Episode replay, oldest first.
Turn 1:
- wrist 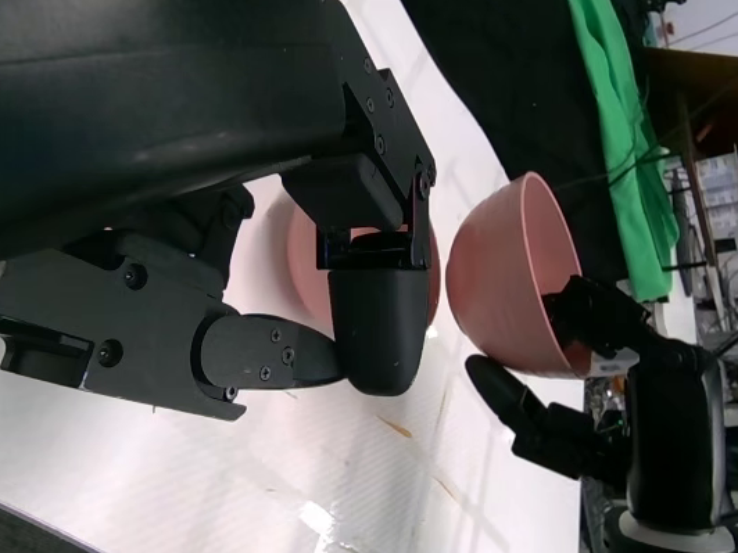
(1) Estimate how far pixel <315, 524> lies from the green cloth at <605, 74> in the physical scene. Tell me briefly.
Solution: That's roughly 782 mm.
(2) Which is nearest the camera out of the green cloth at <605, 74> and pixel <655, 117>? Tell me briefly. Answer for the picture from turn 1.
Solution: Pretty sure it's the green cloth at <605, 74>.
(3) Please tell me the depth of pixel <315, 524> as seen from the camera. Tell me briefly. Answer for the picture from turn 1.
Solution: Looks like 320 mm.
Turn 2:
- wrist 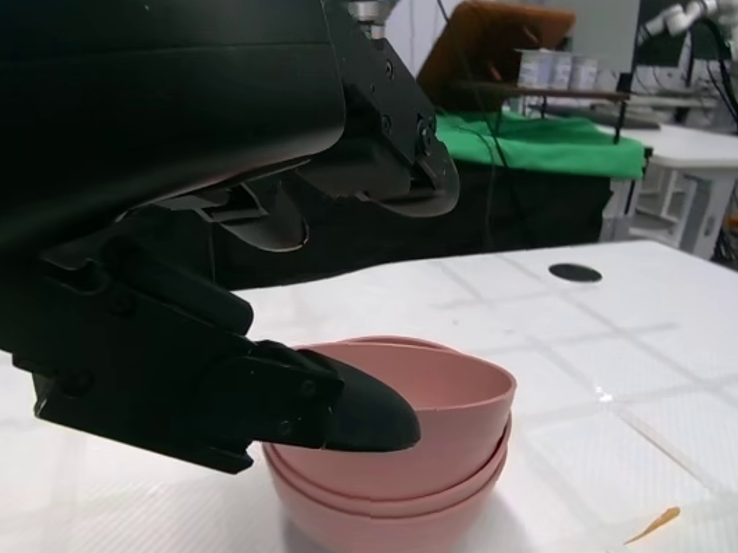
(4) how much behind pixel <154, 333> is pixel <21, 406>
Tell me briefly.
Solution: Pixel <21, 406> is 261 mm farther back.
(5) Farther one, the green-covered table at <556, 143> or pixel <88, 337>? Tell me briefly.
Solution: The green-covered table at <556, 143> is further.
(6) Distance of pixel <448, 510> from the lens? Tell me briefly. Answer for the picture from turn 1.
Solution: It's about 441 mm away.
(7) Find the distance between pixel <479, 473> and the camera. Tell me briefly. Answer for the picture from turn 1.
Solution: Estimated at 492 mm.
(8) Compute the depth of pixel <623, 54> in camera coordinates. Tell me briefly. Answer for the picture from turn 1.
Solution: 950 mm.
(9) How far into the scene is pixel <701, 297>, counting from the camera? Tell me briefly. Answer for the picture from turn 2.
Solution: That's 584 mm.
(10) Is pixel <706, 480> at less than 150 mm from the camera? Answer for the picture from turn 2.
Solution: No
